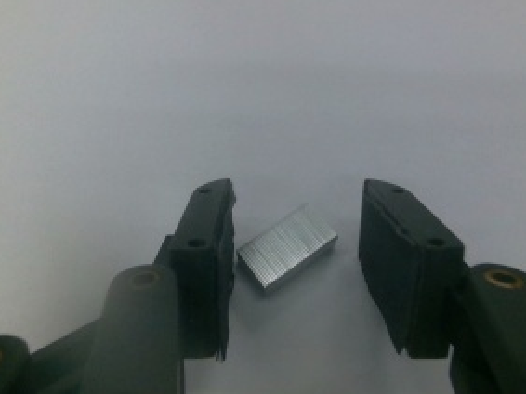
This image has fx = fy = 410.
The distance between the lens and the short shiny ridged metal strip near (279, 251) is 10.4 cm.
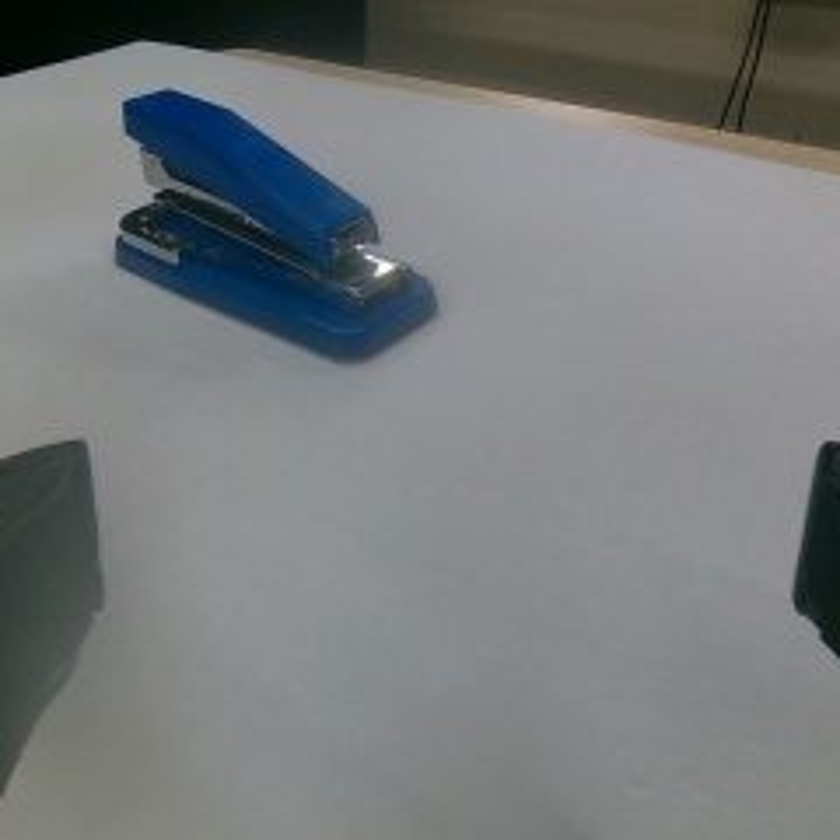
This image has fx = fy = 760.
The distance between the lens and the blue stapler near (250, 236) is 26.8 cm.
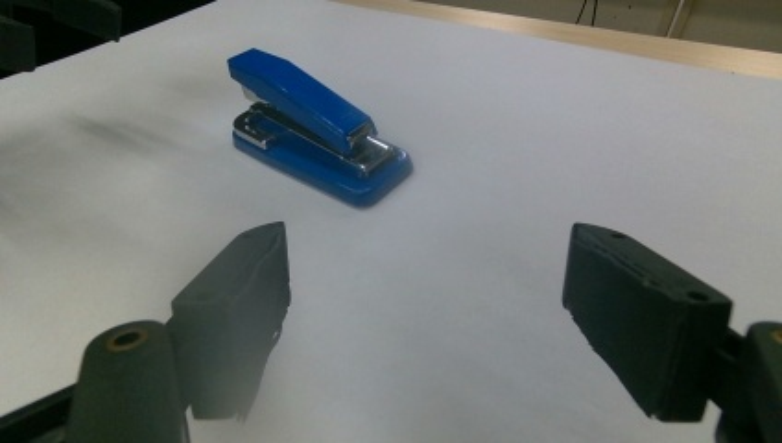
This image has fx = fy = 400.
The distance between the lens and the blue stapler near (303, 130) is 24.8 cm.
